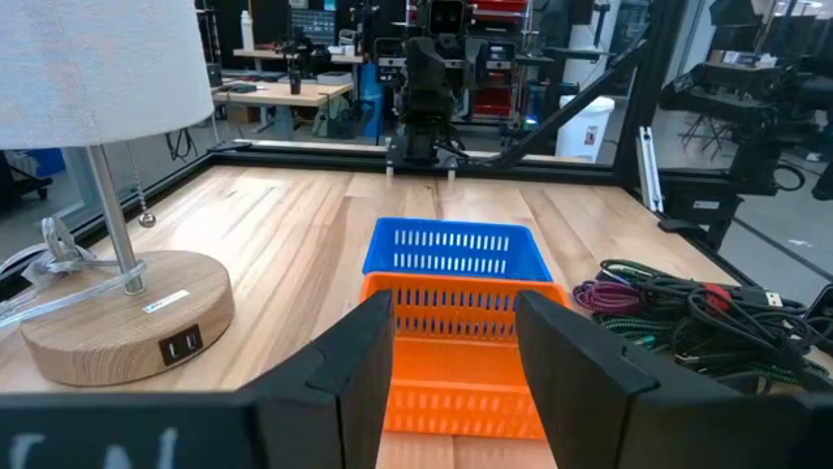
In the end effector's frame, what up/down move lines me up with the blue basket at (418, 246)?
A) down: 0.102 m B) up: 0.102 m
A

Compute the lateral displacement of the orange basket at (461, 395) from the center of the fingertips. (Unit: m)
right: 0.013 m

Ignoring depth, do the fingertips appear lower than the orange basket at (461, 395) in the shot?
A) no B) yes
A

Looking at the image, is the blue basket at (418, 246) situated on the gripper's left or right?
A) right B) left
B

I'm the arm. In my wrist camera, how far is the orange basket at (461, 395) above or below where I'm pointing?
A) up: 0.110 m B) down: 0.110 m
B

